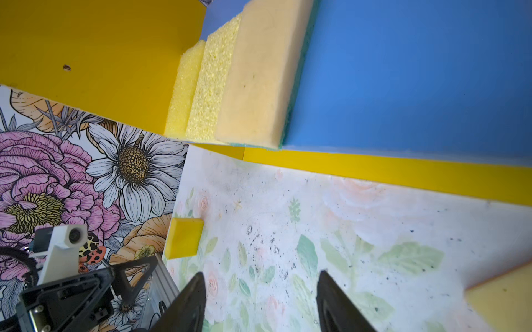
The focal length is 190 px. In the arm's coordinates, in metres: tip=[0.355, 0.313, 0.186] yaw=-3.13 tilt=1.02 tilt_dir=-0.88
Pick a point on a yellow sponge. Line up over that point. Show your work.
Yellow sponge: at (184, 241)
Where the gripper would land: (365, 252)
Offset right in the picture: about -0.376 m
Offset up in the picture: about -0.003 m
Picture right, in the arm's axes = (cos(yaw), sin(yaw)) = (cos(-3.13), sin(-3.13)) = (-1.000, -0.012)
Picture up, in the arm's axes = (-sin(yaw), cos(yaw)) = (0.012, -1.000)
Move = offset right * picture right + offset up * picture up = -0.376 * (-1.000, -0.012) + (-0.003) * (0.012, -1.000) = (0.376, 0.008) m
New position = tip + move = (0.355, 0.313) + (0.376, 0.008) = (0.731, 0.321) m
Distance to move = sqrt(0.376^2 + 0.008^2) = 0.376 m
Lined up before the move (within 0.02 m)? 0.376 >= 0.02, so no
